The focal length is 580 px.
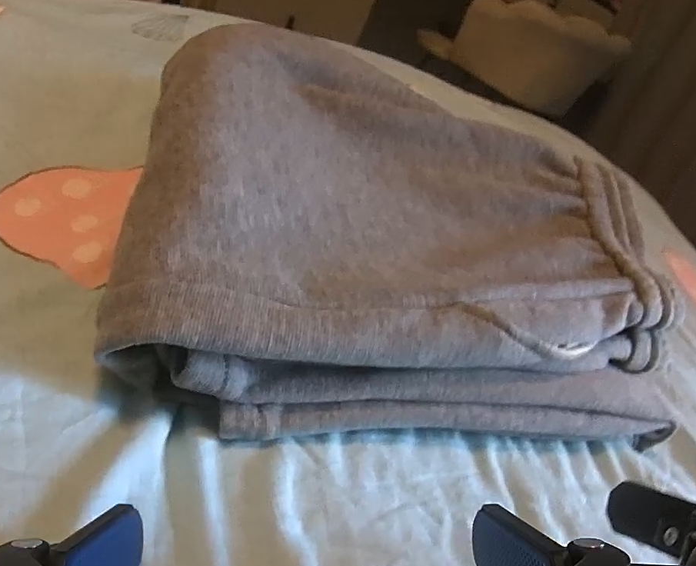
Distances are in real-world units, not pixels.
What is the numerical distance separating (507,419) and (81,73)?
13.64 inches

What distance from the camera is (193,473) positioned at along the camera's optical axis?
0.175 m

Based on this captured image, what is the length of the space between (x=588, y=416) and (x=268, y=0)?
1.411m

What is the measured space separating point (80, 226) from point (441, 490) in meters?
0.192

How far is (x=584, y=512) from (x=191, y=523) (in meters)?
0.168

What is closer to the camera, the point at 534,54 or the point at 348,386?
the point at 348,386

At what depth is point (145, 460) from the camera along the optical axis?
17.1 centimetres

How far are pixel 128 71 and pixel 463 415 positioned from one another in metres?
0.324

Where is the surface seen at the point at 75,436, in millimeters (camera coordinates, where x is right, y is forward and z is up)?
(-88, 166, -47)

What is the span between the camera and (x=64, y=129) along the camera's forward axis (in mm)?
298

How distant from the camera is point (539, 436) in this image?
24.3 centimetres

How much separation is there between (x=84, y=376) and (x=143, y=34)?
0.360m

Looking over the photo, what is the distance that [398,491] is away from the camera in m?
0.200

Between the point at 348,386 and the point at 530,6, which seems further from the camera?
the point at 530,6

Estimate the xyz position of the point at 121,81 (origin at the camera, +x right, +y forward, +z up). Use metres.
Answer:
(-0.151, 0.362, 0.144)

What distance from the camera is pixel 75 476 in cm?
15.6

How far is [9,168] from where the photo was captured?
0.255 metres

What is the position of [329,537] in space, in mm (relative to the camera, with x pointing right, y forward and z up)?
(-5, 175, -82)

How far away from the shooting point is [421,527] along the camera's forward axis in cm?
19.2

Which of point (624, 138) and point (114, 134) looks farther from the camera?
point (624, 138)

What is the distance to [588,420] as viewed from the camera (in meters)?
0.247

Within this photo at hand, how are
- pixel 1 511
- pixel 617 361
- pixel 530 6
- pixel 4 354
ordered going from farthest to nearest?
1. pixel 530 6
2. pixel 617 361
3. pixel 4 354
4. pixel 1 511

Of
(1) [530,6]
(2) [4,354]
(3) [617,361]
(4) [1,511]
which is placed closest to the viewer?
(4) [1,511]
